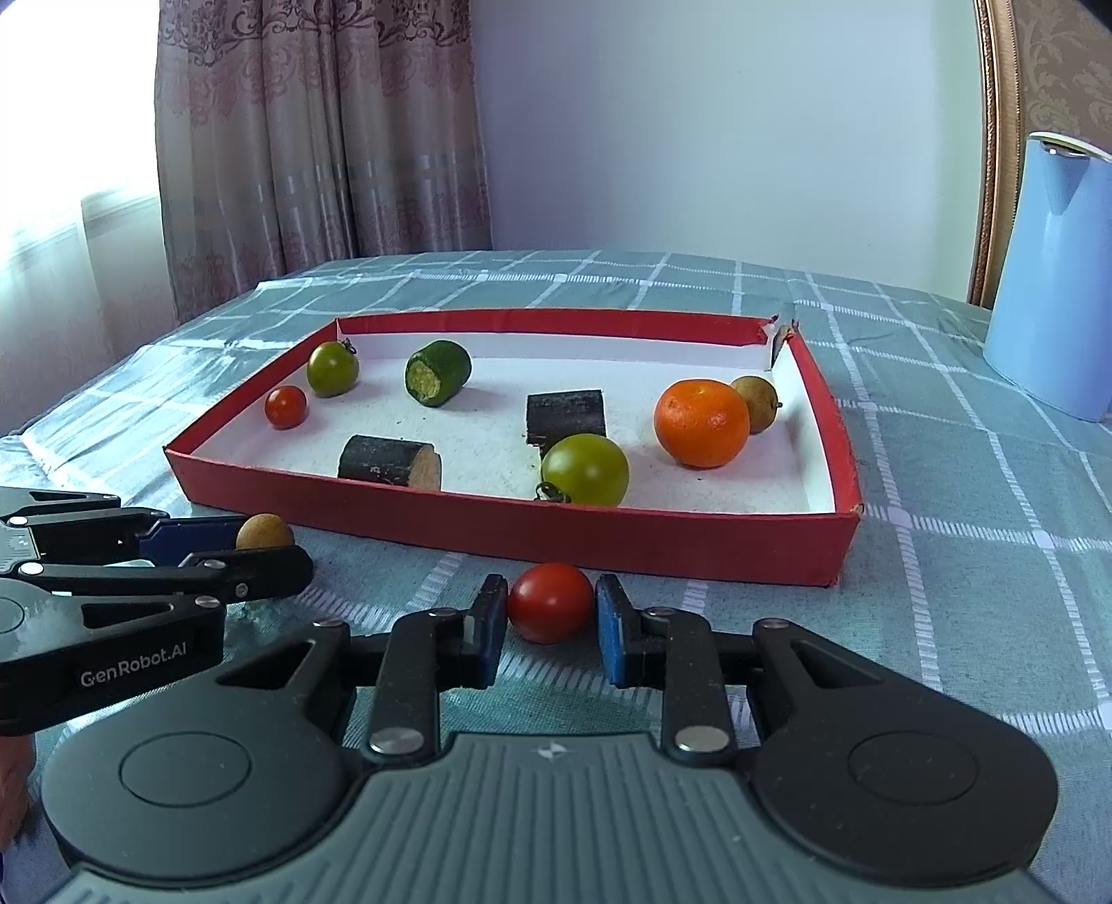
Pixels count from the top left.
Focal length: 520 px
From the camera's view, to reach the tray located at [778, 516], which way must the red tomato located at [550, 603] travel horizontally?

right

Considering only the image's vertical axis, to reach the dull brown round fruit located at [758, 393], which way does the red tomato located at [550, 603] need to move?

up

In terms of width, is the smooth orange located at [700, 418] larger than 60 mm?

nope

